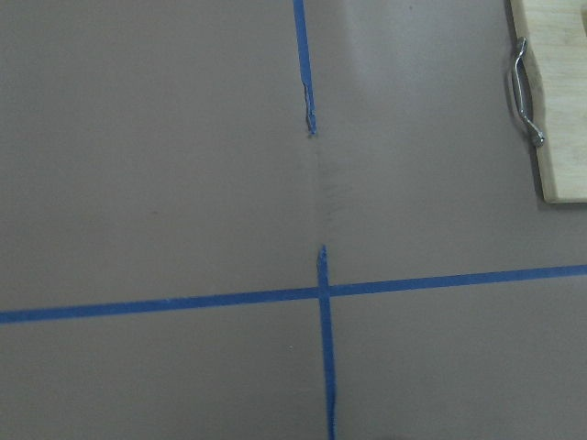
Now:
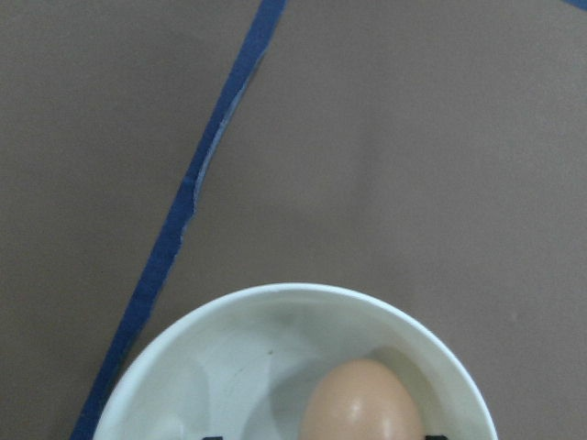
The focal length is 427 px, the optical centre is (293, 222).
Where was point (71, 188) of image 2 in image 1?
out of view
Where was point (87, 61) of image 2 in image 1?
[213, 402]
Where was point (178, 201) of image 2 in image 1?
out of view
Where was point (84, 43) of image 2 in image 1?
[208, 393]
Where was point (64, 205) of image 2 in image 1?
out of view
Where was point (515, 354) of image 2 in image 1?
out of view
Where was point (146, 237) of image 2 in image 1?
out of view
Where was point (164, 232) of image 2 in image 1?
out of view
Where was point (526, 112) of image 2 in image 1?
[419, 335]
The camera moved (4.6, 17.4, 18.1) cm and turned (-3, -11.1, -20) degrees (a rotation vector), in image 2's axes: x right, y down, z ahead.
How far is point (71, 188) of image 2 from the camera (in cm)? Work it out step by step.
Match in image 1: out of view, so can't triangulate
Depth ~ 17.3 cm
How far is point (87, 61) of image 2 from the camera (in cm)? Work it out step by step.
Match in image 1: (213, 402)
Lens distortion: small
Without the rotation = (213, 402) rotated by (3, 11.1, 20) degrees = (246, 350)
Parallax in y = 350 - 61 = 289 px
Pixels from centre = 350 - 222 = 128 px
Depth = (focal length * move down - pixels from centre * move ahead) / parallax = (427 * 17.4 - 128 * 18.1) / 289 = (7429.8 - 2316.8) / 289 = 5113 / 289 = 17.7 cm
